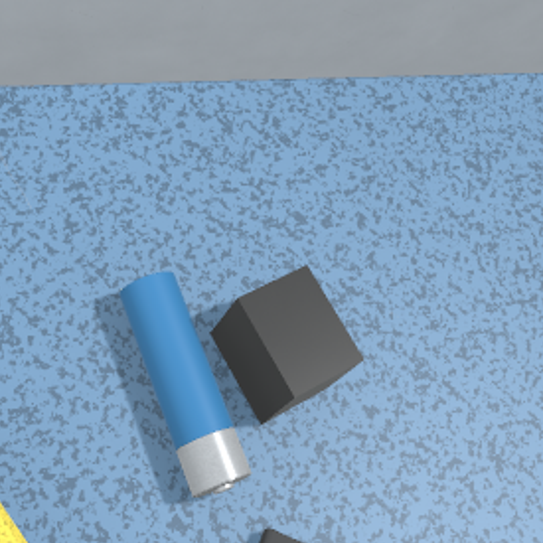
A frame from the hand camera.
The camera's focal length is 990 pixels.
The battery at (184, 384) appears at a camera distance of 29.2 cm.
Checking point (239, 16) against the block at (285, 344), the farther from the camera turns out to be point (239, 16).
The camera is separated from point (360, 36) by 99.2 cm.
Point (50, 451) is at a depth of 29.0 cm.
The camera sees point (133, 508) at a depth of 29.2 cm.
